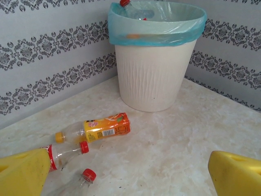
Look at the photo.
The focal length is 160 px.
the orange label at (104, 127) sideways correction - left: 7 cm
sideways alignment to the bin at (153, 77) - right: 7 cm
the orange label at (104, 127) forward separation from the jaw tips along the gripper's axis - 29 cm
